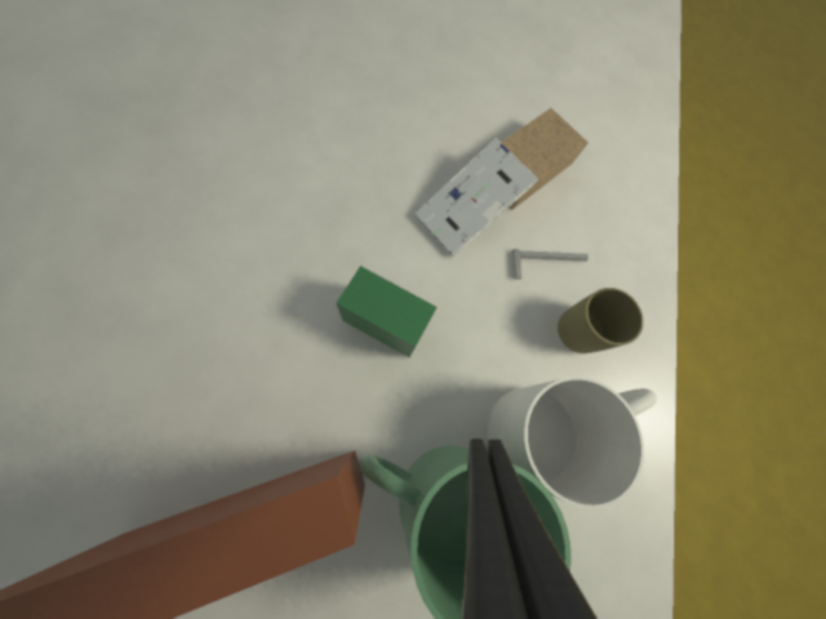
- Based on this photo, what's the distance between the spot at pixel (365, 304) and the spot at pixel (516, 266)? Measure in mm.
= 151
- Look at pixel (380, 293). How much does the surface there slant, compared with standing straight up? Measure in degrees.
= 90
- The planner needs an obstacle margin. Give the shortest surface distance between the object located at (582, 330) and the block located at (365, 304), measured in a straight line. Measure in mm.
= 115
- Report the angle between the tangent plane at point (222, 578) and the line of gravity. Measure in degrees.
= 90
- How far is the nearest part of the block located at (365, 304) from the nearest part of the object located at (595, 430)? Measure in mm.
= 80
